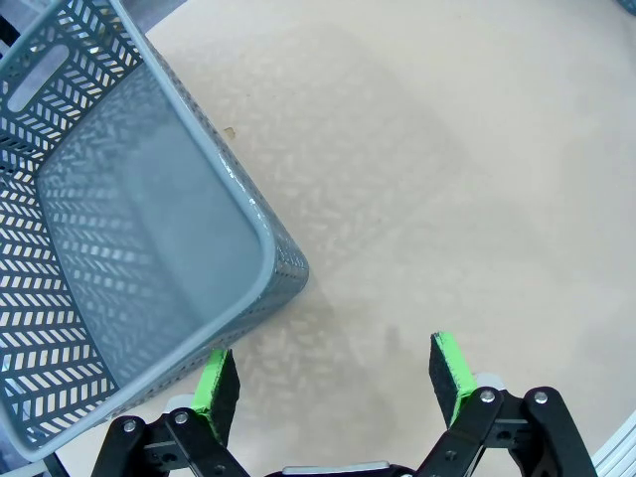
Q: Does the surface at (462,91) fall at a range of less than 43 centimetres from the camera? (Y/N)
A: Y
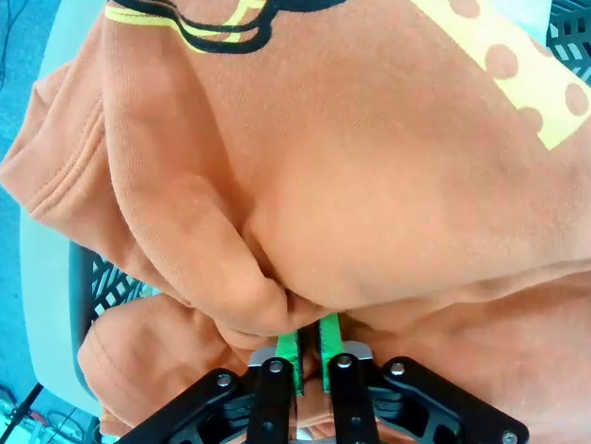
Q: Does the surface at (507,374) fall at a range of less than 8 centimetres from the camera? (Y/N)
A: N
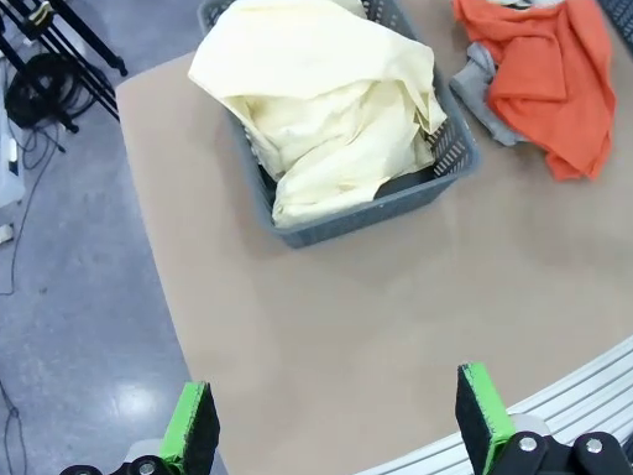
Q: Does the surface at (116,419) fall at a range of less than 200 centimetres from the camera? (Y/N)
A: Y
